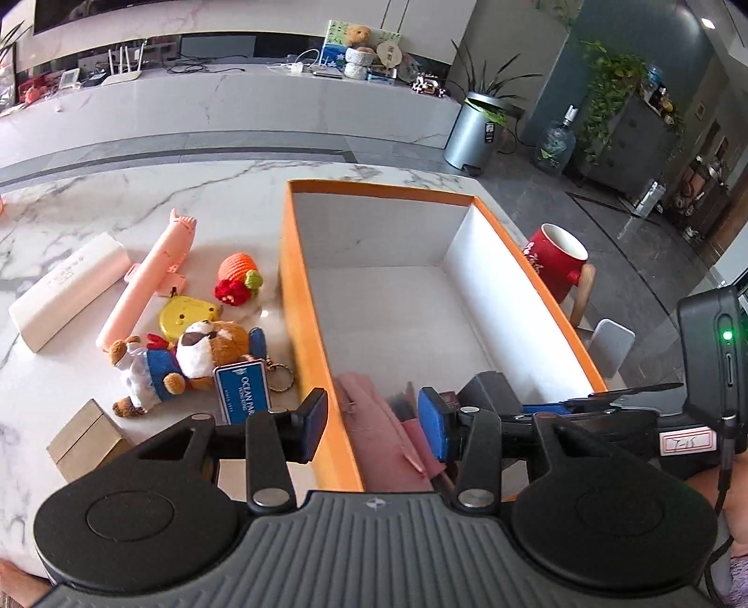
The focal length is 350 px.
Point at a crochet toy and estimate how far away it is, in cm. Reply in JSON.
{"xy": [239, 278], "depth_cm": 32.0}
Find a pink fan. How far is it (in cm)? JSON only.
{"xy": [150, 276], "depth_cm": 28.8}
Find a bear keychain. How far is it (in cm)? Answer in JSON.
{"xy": [197, 360], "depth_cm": 23.0}
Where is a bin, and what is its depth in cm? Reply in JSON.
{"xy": [472, 131], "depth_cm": 158.2}
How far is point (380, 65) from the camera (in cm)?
150.6
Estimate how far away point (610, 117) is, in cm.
187.8
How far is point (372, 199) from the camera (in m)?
0.342
